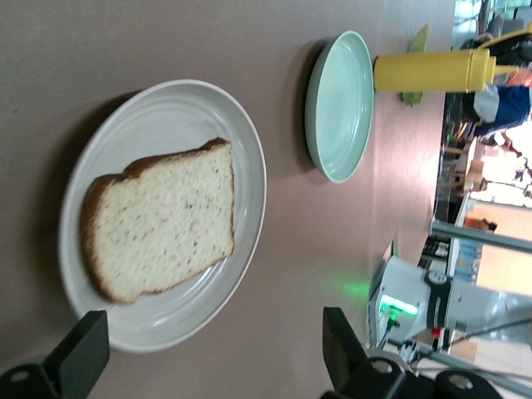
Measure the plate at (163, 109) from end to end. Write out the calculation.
Real size ≈ 19.1 cm
Opposite edges: (114, 349), (208, 83)
Apparent size = √((208 - 114)² + (349 - 83)²) = 282 px
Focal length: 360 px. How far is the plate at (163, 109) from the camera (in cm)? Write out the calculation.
Distance = focal length × real size / apparent size = 360 × 19.1 / 282 = 24.4 cm
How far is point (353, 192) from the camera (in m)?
0.631
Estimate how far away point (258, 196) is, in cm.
35.2
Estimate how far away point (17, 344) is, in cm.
20.6
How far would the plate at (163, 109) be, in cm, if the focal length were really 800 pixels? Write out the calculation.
Distance = focal length × real size / apparent size = 800 × 19.1 / 282 = 54.2 cm
